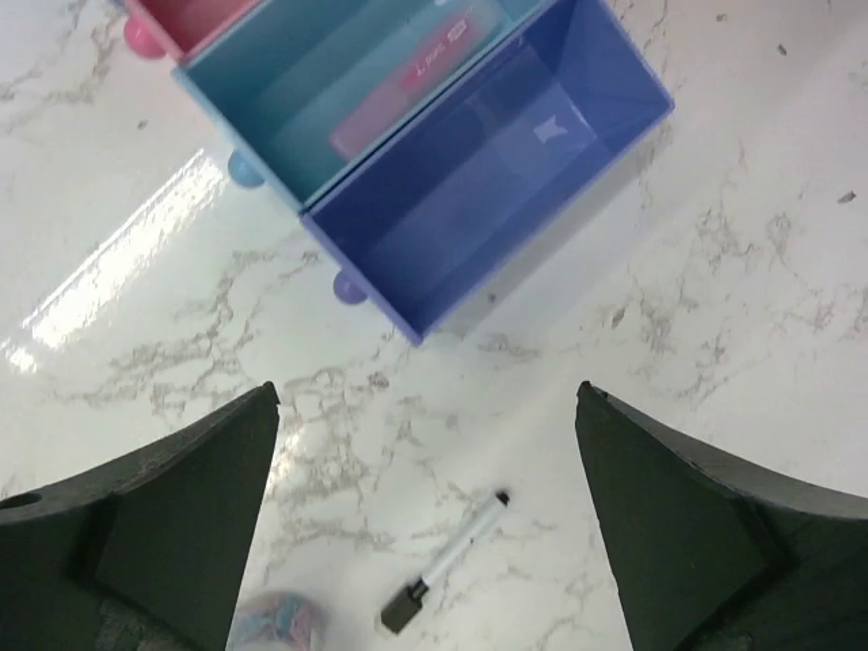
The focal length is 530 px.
[INFO] sideways move to the blue tray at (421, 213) (inches; use signs: + is right): -0.1
[INFO] forward gap from the fingertips along the tool axis to the blue tray (inches): 6.4
